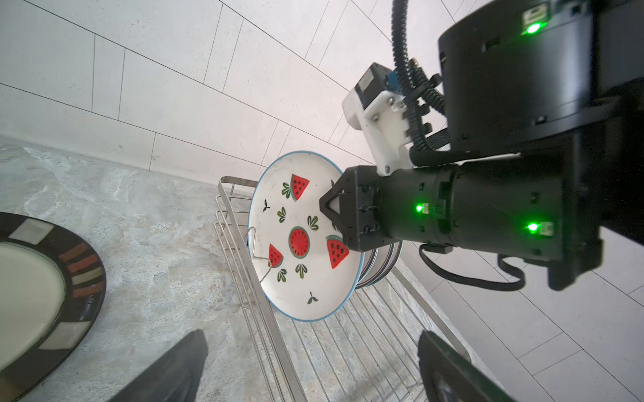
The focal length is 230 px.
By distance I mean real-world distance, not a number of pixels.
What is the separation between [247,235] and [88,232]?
0.718 feet

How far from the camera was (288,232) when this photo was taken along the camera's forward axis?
32.7 cm

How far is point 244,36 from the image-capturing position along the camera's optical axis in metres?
0.430

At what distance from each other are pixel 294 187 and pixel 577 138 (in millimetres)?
264

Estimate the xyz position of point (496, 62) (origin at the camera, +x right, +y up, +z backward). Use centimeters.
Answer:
(8.1, 6.2, -9.8)

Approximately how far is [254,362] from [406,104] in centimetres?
33.1

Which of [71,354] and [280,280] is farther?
[280,280]

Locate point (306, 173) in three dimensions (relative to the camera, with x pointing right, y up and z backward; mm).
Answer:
(-6, 53, -308)

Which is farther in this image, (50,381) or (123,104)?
(123,104)

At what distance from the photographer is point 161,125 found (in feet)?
1.524

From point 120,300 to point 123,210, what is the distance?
0.164 meters

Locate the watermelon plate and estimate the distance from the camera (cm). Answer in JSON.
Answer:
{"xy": [296, 289], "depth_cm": 29.9}

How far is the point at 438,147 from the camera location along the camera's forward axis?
164 mm

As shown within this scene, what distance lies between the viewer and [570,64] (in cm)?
9.1

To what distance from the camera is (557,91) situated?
0.094m

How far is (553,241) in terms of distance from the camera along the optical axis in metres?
0.109

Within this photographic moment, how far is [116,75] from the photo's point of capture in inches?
15.53

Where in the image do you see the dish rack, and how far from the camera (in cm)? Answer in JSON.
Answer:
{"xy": [275, 333], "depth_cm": 22.7}

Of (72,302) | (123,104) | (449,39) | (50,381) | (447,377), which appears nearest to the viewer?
(447,377)
